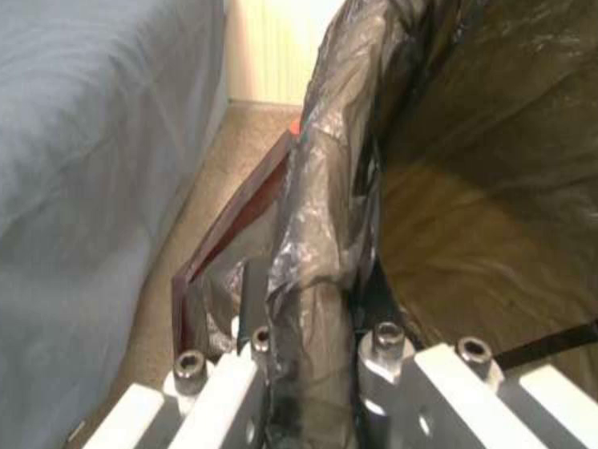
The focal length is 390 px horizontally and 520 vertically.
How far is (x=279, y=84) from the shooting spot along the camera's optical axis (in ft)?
3.02

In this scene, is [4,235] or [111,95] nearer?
[4,235]

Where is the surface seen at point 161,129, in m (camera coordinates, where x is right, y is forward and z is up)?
(-0.180, 0.497, 0.092)

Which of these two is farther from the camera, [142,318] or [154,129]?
[142,318]

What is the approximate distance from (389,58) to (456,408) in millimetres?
94

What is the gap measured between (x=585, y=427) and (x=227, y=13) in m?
0.88

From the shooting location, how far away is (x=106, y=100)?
396 millimetres

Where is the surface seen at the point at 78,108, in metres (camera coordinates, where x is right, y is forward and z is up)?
(-0.214, 0.363, 0.084)

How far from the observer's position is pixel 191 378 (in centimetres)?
9.4

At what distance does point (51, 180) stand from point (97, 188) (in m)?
0.05

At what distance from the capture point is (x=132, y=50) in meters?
0.45

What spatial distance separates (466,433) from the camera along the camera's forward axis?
0.246 feet

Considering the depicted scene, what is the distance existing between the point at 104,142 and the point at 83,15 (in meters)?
0.17

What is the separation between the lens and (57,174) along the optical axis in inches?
12.93

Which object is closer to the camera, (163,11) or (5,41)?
(5,41)

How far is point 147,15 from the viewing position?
488 millimetres

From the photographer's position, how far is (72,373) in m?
0.32

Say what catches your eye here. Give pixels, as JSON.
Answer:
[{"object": "bin", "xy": [495, 181]}]
